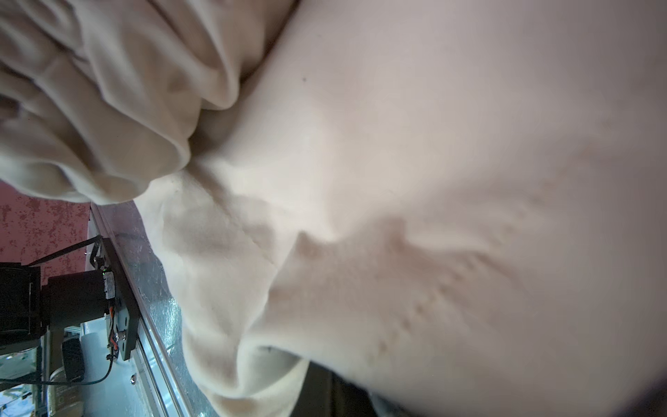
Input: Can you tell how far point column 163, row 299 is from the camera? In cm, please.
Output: about 23.2 centimeters
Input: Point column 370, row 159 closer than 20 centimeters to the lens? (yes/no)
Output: yes
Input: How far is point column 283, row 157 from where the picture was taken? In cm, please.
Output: about 9.9 centimeters
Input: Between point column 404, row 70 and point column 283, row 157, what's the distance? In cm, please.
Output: about 5.4 centimeters
